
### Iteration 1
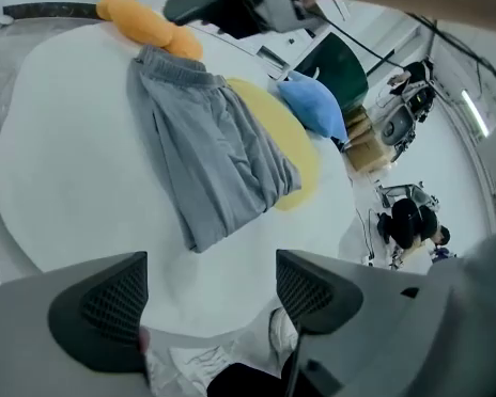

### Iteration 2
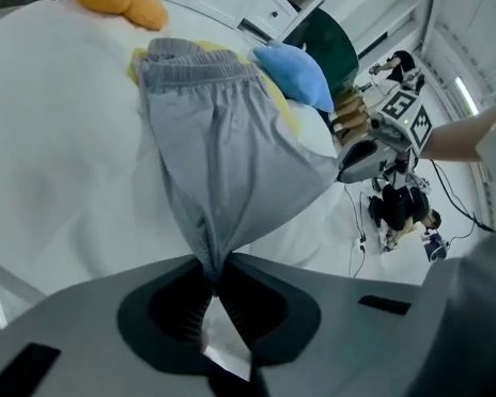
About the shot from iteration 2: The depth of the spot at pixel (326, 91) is 48.8 cm.
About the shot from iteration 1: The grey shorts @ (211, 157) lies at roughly 17.7 cm from the camera.
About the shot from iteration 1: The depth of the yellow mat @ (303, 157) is 37.1 cm.
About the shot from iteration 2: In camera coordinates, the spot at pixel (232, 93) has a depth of 22.5 cm.
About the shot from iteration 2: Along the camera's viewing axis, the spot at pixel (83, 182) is 8.9 cm out.
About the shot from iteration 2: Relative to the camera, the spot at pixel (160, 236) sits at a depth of 12.5 cm.
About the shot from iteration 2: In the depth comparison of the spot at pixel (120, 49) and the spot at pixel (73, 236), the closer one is the spot at pixel (73, 236).
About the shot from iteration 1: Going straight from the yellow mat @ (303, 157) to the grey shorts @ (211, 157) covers 26.4 cm.
